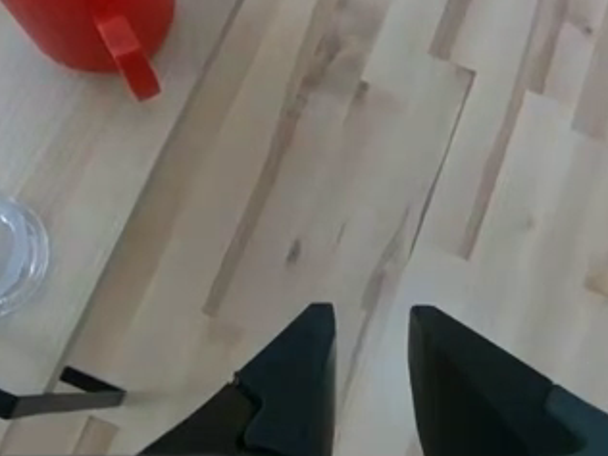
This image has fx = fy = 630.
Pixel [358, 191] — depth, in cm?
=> 49
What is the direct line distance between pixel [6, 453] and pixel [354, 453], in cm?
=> 25
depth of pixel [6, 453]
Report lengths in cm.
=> 44
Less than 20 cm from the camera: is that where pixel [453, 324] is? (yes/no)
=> Yes.
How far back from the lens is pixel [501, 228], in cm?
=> 48
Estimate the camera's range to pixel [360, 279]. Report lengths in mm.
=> 473
